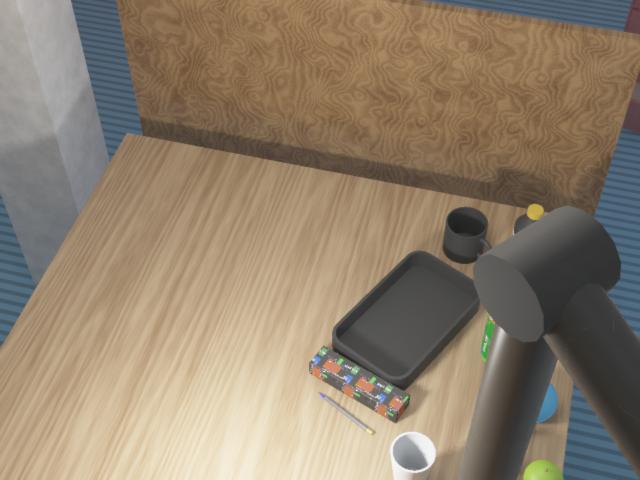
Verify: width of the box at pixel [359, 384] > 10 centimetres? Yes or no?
no
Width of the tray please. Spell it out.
eighteen centimetres
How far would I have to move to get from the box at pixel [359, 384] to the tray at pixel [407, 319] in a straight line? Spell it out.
twenty centimetres
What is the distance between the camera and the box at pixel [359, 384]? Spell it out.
one hundred seventy-six centimetres
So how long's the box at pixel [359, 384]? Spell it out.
twenty centimetres
